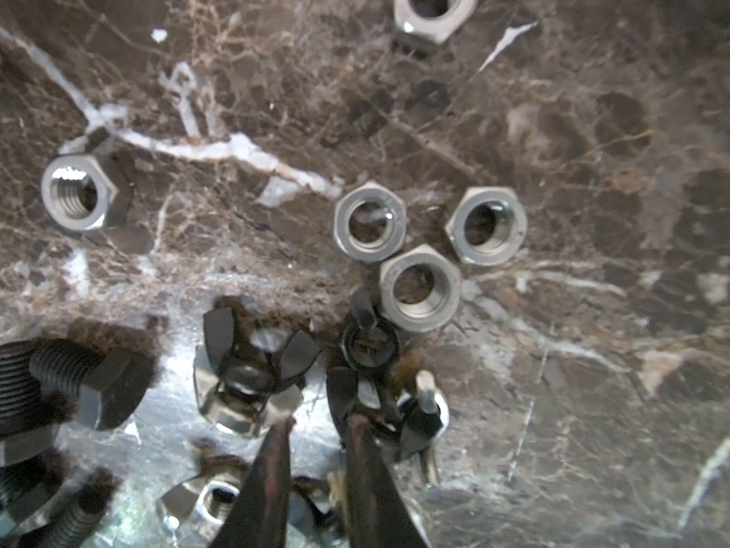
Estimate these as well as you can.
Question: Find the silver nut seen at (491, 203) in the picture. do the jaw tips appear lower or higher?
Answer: lower

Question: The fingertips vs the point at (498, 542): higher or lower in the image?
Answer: higher

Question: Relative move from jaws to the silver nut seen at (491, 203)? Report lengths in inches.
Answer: right 2.0 in, up 2.2 in and forward 1.2 in

